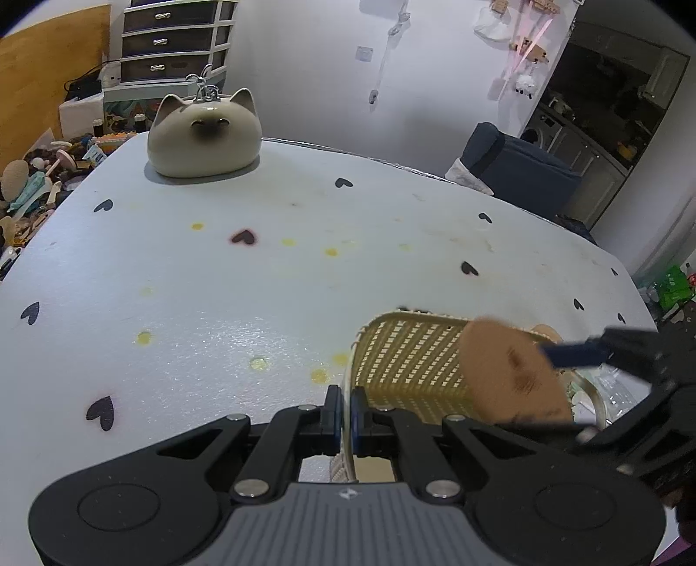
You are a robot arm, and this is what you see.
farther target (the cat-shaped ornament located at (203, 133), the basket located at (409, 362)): The cat-shaped ornament
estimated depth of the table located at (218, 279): 31 cm
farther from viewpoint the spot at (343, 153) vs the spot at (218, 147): The spot at (343, 153)
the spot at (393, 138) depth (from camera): 109 cm
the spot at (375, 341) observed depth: 21 cm
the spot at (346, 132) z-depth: 108 cm
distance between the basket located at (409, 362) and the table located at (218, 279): 20 cm
